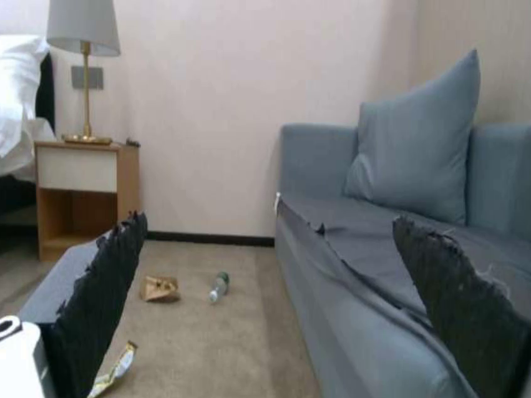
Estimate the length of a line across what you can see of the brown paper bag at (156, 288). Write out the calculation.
Real size: about 16.0 cm
Opposite edges: (140, 288), (178, 290)
Size in the image = sqrt((178 - 140)^2 + (290 - 288)^2) = 38 px
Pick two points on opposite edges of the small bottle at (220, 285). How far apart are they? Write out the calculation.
Real size: about 13.8 cm
Opposite edges: (214, 302), (226, 273)
Size in the image = sqrt((226 - 214)^2 + (302 - 273)^2) = 31 px
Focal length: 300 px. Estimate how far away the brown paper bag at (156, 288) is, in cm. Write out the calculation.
Depth = focal length * real size / size in the image = 300 * 16.0 / 38 = 126.3 cm
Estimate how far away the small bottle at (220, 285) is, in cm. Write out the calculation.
Depth = focal length * real size / size in the image = 300 * 13.8 / 31 = 133.5 cm
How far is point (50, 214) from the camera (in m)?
1.507
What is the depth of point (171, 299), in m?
1.231
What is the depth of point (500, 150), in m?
1.027
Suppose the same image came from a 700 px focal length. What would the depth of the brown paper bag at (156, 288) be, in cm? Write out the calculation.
Depth = focal length * real size / size in the image = 700 * 16.0 / 38 = 294.7 cm
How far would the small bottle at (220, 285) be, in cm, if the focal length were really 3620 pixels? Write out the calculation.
Depth = focal length * real size / size in the image = 3620 * 13.8 / 31 = 1611.5 cm
